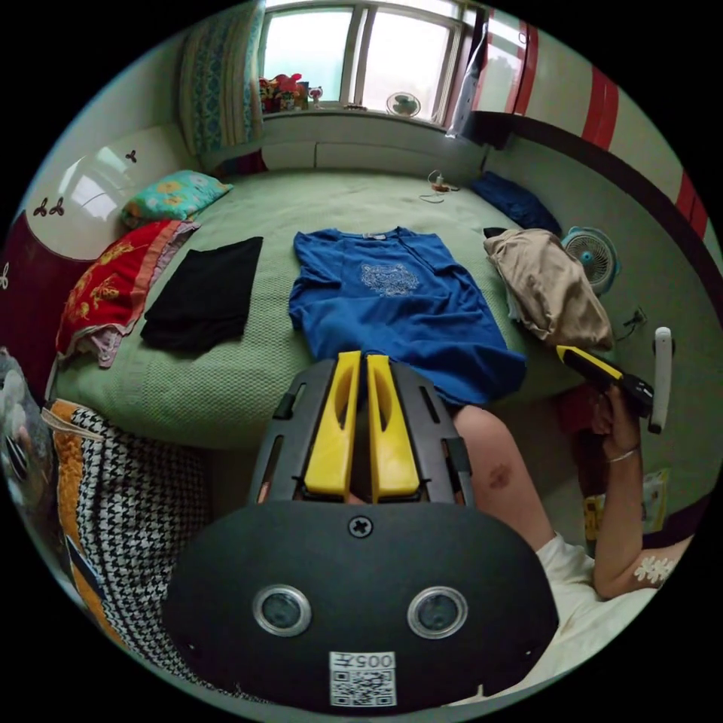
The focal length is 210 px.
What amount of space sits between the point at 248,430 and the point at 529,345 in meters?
0.695

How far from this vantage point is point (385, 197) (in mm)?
895

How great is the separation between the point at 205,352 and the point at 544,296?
0.752m

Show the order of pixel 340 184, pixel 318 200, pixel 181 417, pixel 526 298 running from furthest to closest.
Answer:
pixel 340 184 → pixel 318 200 → pixel 526 298 → pixel 181 417

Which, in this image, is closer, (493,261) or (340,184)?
(493,261)

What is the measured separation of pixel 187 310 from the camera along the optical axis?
39.1 centimetres

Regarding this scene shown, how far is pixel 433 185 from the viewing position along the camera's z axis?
44.59 inches

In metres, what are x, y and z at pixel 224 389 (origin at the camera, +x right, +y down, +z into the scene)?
(-0.267, 0.043, 0.351)

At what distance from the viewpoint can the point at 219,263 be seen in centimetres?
48.6

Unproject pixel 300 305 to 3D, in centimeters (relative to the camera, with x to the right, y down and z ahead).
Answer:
(-14.3, -13.6, 44.3)

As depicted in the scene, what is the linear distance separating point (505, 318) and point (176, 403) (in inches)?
31.89

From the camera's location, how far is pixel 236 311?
41.4 centimetres

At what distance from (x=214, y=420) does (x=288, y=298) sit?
1.013ft

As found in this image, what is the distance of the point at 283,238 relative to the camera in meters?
0.571

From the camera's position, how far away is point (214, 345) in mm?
391

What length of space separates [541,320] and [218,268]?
2.706 ft

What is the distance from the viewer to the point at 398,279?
1.714 feet

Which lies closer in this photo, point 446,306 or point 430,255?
point 446,306

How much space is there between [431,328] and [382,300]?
0.408 feet

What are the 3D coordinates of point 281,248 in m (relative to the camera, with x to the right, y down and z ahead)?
(-0.247, -0.351, 0.540)

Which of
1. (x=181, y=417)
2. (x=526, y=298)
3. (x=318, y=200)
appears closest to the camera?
(x=181, y=417)

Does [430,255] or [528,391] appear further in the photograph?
[430,255]

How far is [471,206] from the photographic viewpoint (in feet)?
3.394
